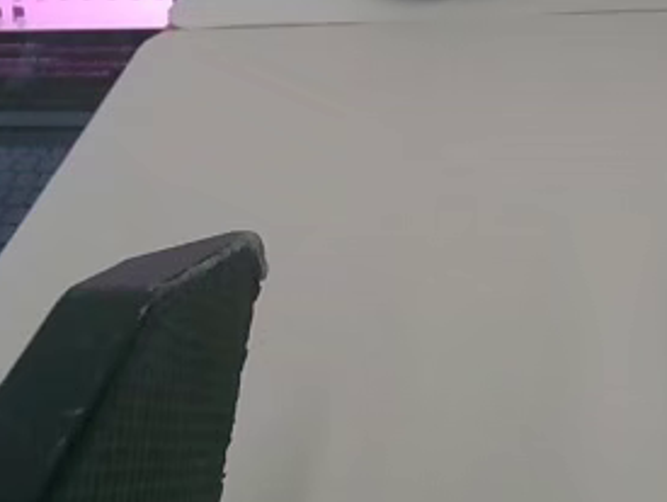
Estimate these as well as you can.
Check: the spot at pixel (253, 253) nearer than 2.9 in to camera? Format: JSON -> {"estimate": false}
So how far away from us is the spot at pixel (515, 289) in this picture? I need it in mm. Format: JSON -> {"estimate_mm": 216}
